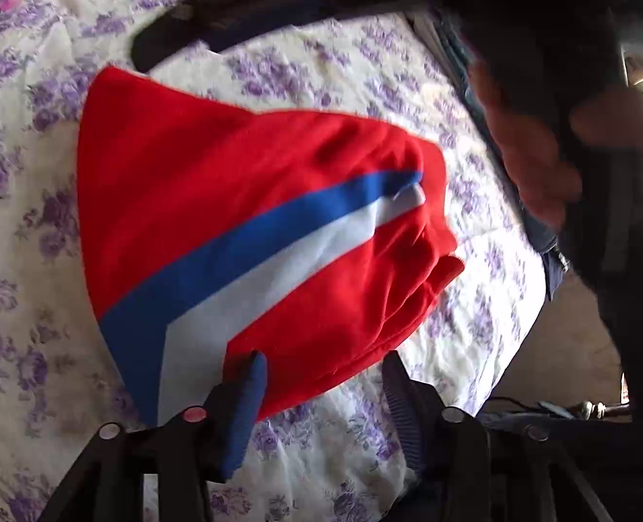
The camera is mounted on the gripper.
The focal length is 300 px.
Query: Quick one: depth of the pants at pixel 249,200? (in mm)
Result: I'd estimate 133 millimetres.
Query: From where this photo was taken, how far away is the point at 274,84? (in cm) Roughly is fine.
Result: The point at 274,84 sits about 22 centimetres away.
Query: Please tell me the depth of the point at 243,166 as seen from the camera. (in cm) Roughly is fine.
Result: Maybe 13 centimetres.
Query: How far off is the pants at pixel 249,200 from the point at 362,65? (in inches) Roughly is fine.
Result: Straight line: 11 inches.
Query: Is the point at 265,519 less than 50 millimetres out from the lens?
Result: no
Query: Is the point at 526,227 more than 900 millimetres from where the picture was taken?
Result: no
